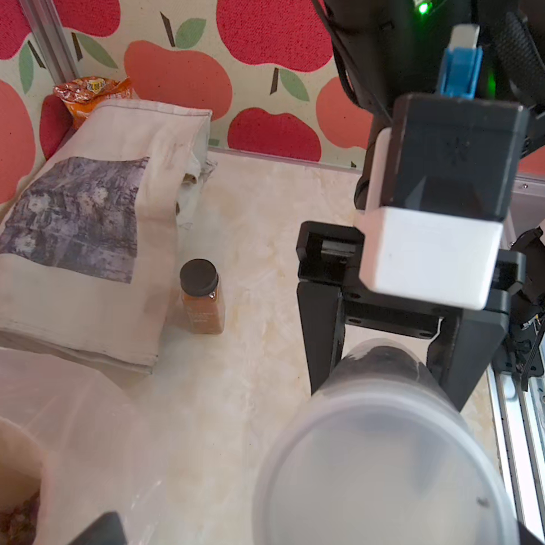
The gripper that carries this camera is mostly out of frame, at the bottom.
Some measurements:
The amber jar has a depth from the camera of 436 millimetres.
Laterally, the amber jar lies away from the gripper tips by 124 millimetres to the left.
